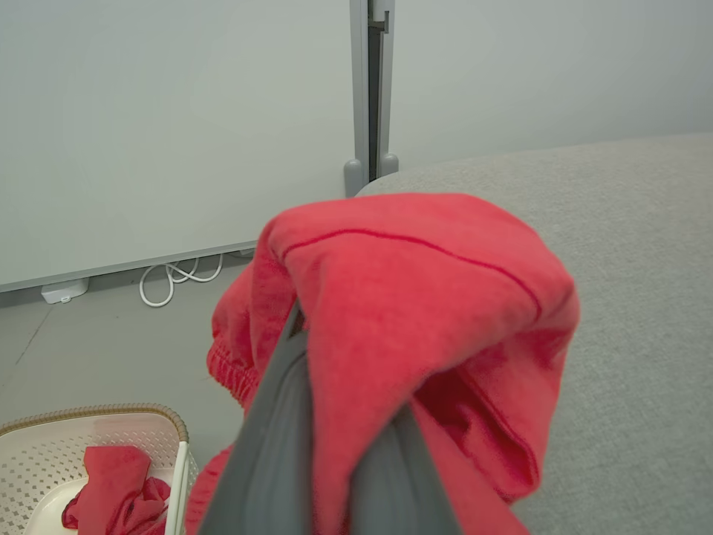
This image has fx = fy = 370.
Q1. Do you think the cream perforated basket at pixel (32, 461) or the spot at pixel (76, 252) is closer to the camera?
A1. the cream perforated basket at pixel (32, 461)

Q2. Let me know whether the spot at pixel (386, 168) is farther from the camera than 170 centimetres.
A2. no

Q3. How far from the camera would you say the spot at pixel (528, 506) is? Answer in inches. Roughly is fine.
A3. 8 inches

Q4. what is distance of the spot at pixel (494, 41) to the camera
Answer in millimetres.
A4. 666 millimetres

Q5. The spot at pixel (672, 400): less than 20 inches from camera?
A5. yes

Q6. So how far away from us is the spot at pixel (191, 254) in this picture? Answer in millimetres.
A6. 807 millimetres

